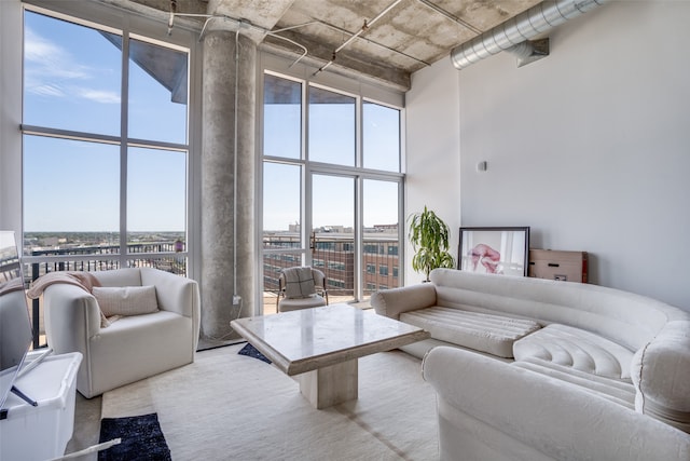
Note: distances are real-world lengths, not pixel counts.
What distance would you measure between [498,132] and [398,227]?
2.21 m

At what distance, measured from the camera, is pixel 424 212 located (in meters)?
5.24

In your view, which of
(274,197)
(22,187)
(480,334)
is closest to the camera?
(480,334)

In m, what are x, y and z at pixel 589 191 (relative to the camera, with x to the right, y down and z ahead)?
(2.65, -0.42, 3.62)

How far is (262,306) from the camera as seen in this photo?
4469 mm

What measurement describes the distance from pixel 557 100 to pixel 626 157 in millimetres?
993

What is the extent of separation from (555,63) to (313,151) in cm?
321

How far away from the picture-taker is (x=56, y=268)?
10.8 feet

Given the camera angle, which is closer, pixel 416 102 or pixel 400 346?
pixel 400 346

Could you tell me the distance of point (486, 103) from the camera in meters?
4.57

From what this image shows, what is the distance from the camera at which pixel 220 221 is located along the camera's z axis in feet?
12.4

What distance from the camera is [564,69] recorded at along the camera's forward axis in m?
3.81

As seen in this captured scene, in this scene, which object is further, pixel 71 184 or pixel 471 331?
pixel 71 184

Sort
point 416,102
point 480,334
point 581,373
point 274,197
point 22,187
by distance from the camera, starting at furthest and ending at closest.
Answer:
point 416,102 > point 274,197 > point 22,187 > point 480,334 > point 581,373

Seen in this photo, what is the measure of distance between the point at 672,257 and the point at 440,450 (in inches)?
120

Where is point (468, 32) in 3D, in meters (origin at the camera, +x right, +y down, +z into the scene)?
(1.67, -2.67, 4.52)

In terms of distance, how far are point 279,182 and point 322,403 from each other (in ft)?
10.2

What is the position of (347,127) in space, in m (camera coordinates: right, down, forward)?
(0.04, -1.65, 5.37)

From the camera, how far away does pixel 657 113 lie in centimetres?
315

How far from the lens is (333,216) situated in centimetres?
514

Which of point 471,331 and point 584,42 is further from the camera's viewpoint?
point 584,42

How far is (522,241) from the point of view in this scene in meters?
4.10

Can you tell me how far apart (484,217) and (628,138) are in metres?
1.72
